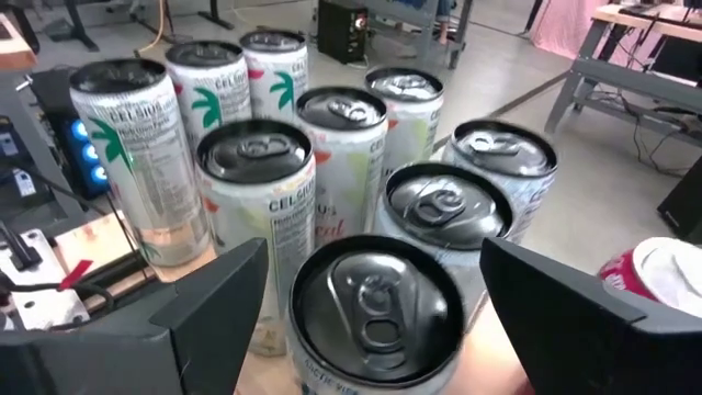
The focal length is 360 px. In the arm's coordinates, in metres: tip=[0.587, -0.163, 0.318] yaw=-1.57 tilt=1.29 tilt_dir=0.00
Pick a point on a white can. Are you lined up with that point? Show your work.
White can: pixel (377, 313)
Where the gripper would land if lowered straight down: (380, 280)
Offset right in the picture ≈ -0.001 m
Offset up in the picture ≈ -0.011 m
Picture right, in the arm's axes = (cos(yaw), sin(yaw)) = (cos(-1.57), sin(-1.57)) = (0.001, -1.000)
Picture up, in the arm's axes = (-sin(yaw), cos(yaw)) = (1.000, 0.001)
Move = offset right * picture right + offset up * picture up = -0.001 * (0.001, -1.000) + (-0.011) * (1.000, 0.001) = (-0.011, 0.001) m
Goal = tip + move = (0.587, -0.163) + (-0.011, 0.001) = (0.576, -0.162) m
Length of the move = sqrt((-0.011)^2 + 0.001^2) = 0.011 m
Lined up (within 0.02 m)? 0.011 < 0.02, so yes
